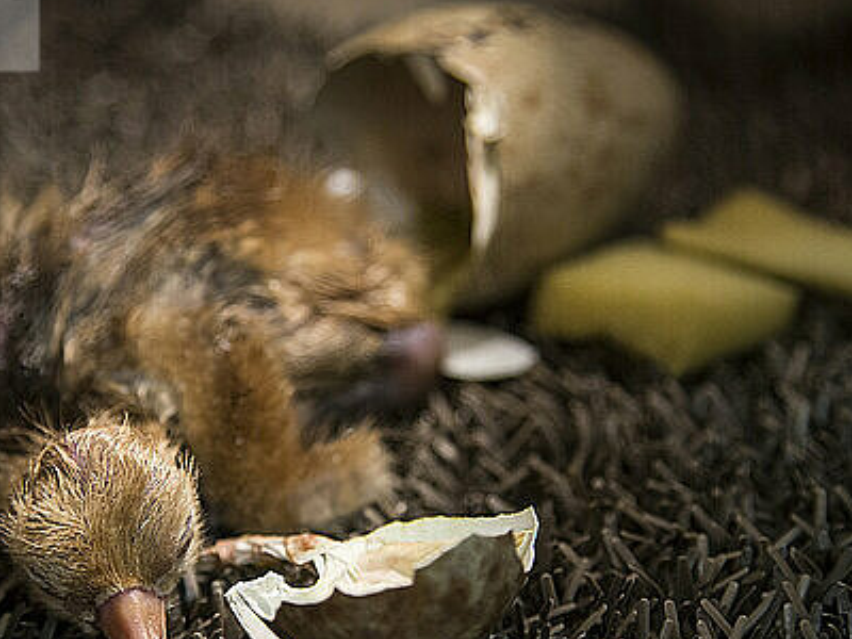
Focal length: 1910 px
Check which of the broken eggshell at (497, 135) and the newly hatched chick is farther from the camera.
I'd go with the broken eggshell.

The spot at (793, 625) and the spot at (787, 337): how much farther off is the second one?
I'd say 10.9 centimeters.

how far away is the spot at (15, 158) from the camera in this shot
46.0 centimeters from the camera.

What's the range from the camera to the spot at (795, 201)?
46.0 centimeters, roughly.

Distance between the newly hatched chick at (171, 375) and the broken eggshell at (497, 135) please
I'd say 10.0 centimeters.

